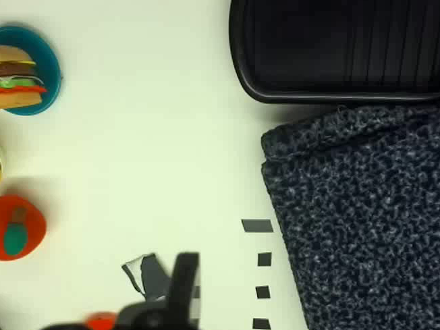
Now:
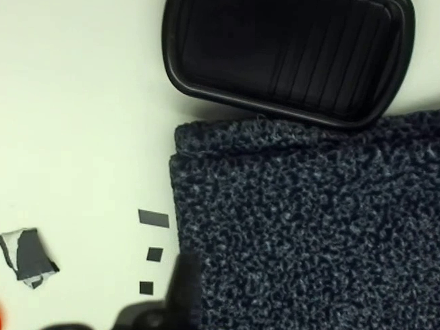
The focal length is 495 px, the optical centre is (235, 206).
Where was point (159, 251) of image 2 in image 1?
[268, 255]
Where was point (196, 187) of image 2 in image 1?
[291, 190]
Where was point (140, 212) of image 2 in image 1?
[243, 221]
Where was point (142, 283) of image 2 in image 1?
[258, 288]
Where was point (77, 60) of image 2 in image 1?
[161, 94]
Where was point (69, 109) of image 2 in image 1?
[162, 140]
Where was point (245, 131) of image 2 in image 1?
[328, 125]
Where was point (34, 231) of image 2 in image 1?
[152, 255]
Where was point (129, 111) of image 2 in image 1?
[216, 130]
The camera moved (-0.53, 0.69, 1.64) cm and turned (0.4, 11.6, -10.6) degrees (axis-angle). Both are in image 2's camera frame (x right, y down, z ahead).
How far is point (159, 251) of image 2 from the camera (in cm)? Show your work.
In image 1: (268, 255)
Lens distortion: small
Corrected for the turn = (268, 255) rotated by (-0.4, -11.6, 10.6) degrees = (158, 255)
Disparity in y = 255 - 251 = 4 px, too small to triangulate
Depth ~ 63.0 cm
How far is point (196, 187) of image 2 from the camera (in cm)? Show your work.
In image 1: (291, 190)
Lens distortion: small
Corrected for the turn = (291, 190) rotated by (-0.4, -11.6, 10.6) degrees = (193, 195)
Disparity in y = 195 - 187 = 8 px, too small to triangulate
Depth ~ 52.5 cm
